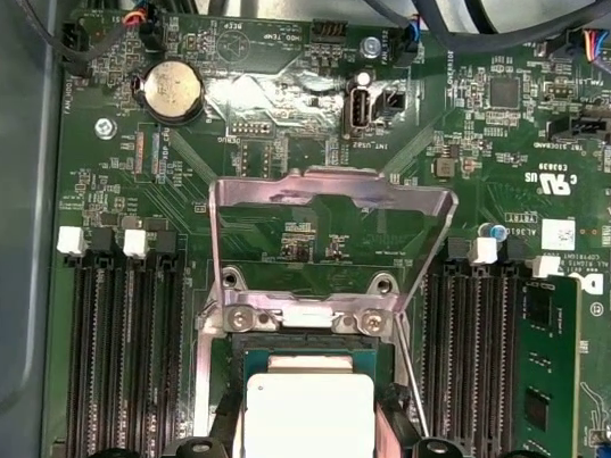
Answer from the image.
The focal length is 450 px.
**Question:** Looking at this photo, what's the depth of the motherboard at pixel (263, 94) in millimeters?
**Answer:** 164

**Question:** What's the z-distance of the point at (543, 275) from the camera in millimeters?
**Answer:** 154

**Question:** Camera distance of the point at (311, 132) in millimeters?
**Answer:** 166

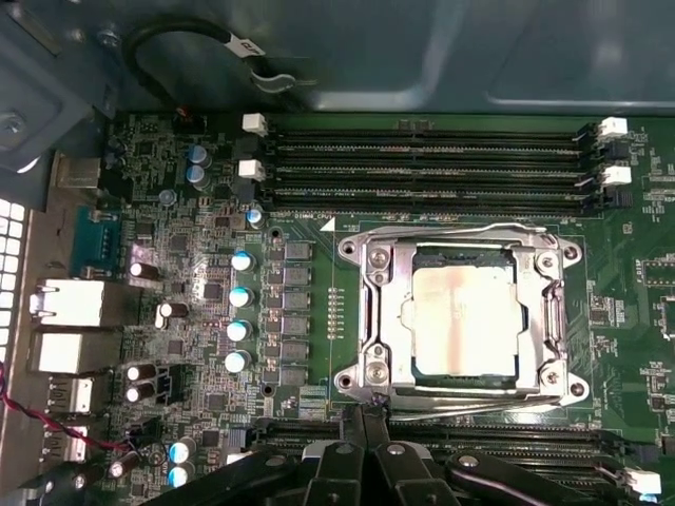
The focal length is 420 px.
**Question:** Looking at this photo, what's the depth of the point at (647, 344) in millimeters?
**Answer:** 172

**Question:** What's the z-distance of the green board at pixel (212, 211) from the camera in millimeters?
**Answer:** 187

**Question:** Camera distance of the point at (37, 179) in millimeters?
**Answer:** 156

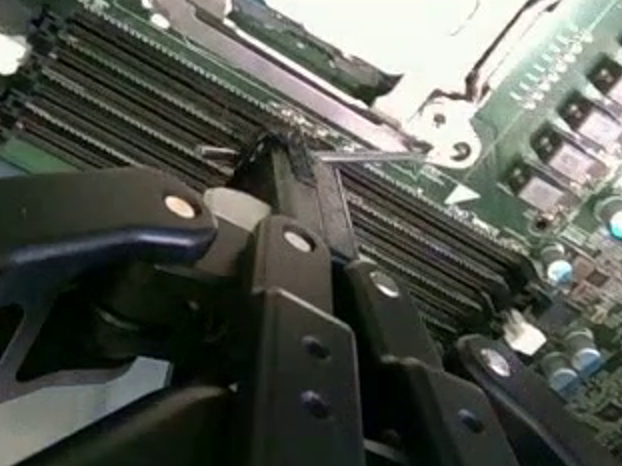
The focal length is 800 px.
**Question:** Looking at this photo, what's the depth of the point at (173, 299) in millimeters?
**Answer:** 110

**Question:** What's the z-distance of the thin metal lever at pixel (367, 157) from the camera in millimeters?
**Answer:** 202

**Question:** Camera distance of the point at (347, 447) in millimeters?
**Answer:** 82

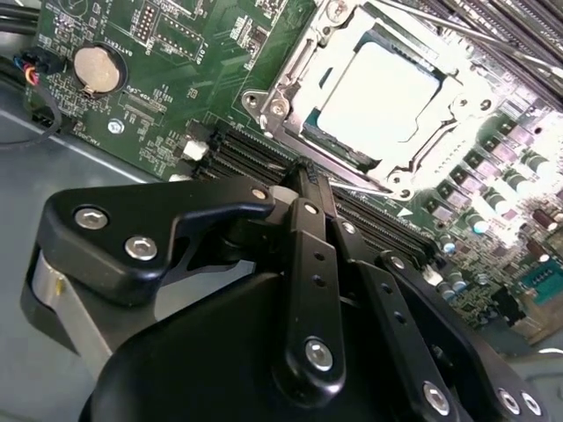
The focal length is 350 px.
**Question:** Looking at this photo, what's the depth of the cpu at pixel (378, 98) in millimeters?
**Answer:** 155

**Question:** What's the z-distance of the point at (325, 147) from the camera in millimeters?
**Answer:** 173

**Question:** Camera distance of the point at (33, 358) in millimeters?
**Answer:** 257

